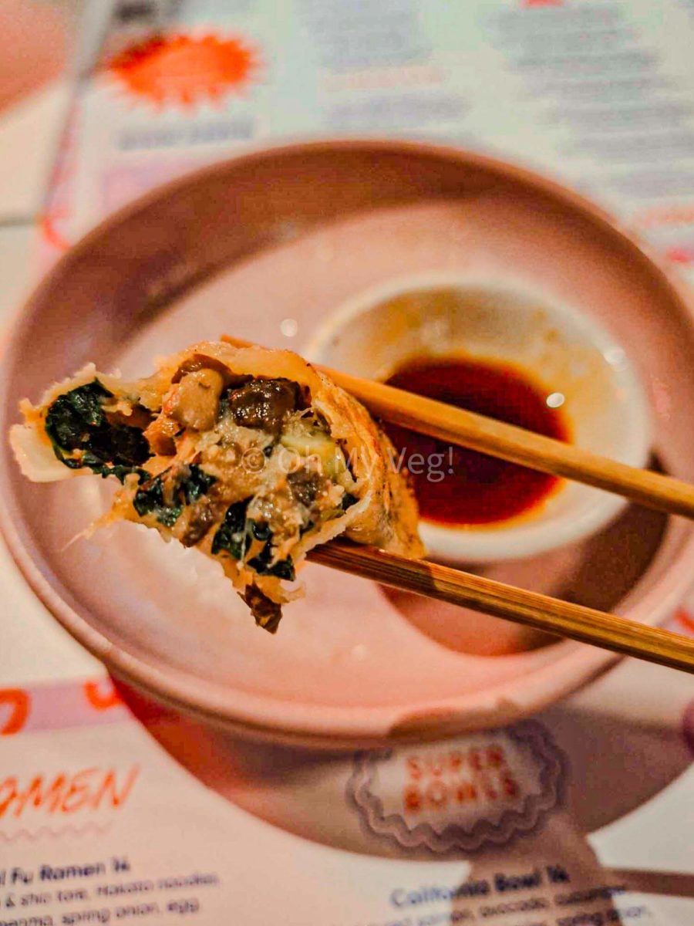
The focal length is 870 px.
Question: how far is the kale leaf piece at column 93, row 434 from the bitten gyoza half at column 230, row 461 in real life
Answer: 2.2 centimeters.

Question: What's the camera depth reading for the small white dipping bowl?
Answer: 17.3 centimeters.

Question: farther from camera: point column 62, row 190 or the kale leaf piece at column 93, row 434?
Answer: Point column 62, row 190.

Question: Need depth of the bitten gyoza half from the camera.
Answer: 11.8 centimeters.

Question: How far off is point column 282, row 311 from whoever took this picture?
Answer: 18.2 centimeters.

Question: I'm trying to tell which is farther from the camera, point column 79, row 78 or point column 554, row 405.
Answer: Point column 79, row 78.

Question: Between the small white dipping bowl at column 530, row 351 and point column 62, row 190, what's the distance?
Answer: 11.3 centimeters.

